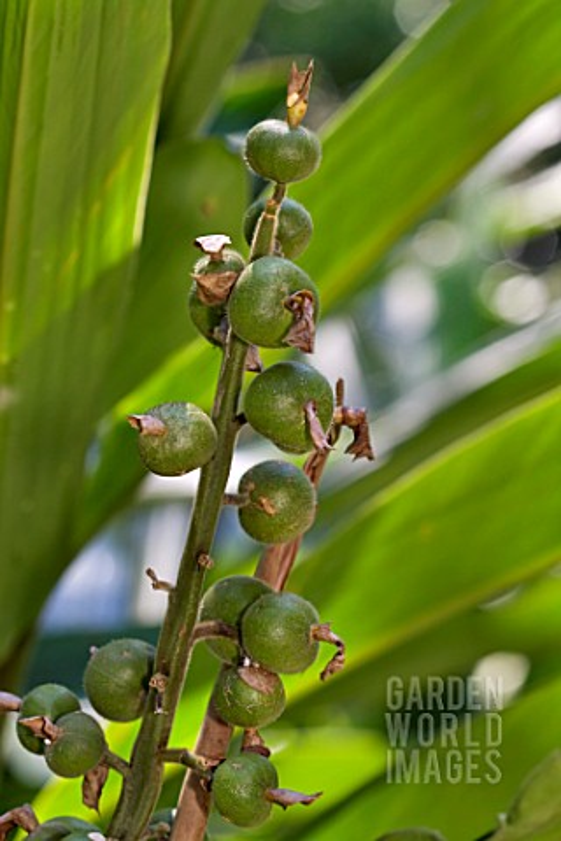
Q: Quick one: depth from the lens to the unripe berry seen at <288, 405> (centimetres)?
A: The unripe berry seen at <288, 405> appears at a camera distance of 34.5 centimeters.
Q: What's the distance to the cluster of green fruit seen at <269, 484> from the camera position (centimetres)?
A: By my estimate, the cluster of green fruit seen at <269, 484> is 36.1 centimeters from the camera.
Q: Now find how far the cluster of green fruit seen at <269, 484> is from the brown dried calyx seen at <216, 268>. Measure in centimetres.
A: A string stretched from the brown dried calyx seen at <216, 268> to the cluster of green fruit seen at <269, 484> would measure 3.9 centimeters.
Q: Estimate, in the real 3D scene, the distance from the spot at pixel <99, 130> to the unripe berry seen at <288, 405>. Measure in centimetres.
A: From the spot at pixel <99, 130> to the unripe berry seen at <288, 405> it is 15.5 centimeters.
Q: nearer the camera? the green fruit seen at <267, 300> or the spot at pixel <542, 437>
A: Between the green fruit seen at <267, 300> and the spot at pixel <542, 437>, the lens is nearest to the green fruit seen at <267, 300>.
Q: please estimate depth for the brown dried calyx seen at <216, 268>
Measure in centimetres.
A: The brown dried calyx seen at <216, 268> has a depth from the camera of 35.5 centimeters.
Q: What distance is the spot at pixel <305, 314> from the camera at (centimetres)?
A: In this image, the depth of the spot at pixel <305, 314> is roughly 34.0 centimeters.
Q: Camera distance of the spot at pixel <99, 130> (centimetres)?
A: Seen from the camera, the spot at pixel <99, 130> lies at a depth of 47.9 centimeters.
